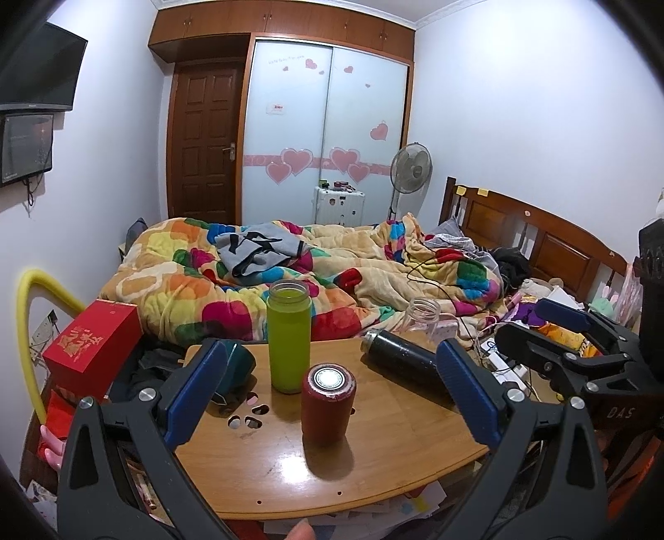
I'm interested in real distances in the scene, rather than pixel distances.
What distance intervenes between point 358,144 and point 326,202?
2.532 ft

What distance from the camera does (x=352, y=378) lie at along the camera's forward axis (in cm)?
26.3

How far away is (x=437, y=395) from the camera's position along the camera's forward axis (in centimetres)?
39.0

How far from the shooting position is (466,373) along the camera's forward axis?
3.37 inches

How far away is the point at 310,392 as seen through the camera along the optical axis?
0.804ft

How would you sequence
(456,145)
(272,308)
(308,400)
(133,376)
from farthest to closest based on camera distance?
(456,145), (133,376), (272,308), (308,400)

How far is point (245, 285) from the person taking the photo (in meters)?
0.85

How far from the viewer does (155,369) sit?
1.637ft

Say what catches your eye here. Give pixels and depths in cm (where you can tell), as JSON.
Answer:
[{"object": "colourful blanket", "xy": [291, 265], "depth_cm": 93.0}, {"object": "red cup", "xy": [328, 404], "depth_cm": 24.1}, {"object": "green bottle", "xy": [289, 337], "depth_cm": 33.2}, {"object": "red box", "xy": [93, 342]}, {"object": "black flask", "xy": [404, 363], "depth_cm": 40.8}, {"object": "dark teal cup", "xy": [236, 367], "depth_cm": 34.7}]

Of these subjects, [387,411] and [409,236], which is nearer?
[387,411]

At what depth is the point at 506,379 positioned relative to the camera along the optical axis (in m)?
0.59

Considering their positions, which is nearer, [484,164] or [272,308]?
[272,308]

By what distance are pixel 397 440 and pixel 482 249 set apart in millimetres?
1041

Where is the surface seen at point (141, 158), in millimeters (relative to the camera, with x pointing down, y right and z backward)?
(-1040, -1794, -1730)

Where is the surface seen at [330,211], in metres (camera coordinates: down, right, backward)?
(-0.443, -0.018, -1.929)

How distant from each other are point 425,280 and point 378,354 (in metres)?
0.60

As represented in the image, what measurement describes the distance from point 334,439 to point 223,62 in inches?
124.77

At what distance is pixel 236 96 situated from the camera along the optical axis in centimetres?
213.4
